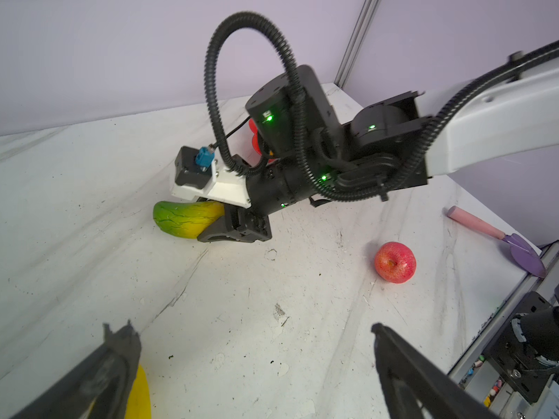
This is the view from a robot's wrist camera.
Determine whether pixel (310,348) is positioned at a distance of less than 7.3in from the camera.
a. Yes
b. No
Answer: b
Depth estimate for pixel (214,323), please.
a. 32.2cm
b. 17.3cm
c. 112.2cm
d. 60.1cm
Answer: a
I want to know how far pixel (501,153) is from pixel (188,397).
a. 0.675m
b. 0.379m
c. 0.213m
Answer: b
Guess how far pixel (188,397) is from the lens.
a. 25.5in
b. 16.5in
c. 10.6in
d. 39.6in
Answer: c
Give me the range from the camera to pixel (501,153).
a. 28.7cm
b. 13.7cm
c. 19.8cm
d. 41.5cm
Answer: c
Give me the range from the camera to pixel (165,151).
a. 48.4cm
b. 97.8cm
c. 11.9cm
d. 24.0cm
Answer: a
